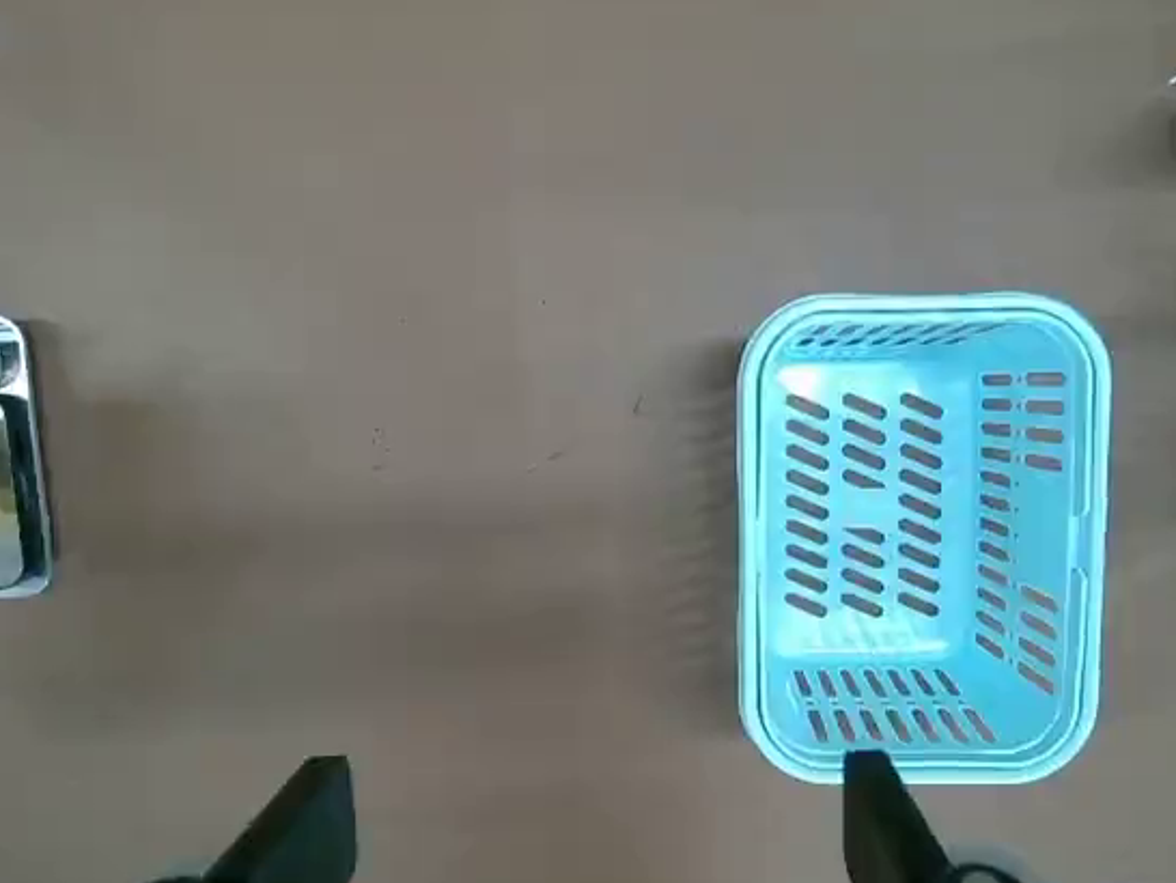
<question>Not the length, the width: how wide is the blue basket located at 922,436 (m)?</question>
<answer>Probably around 0.200 m.</answer>
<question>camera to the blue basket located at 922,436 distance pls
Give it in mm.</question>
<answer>602 mm, roughly.</answer>
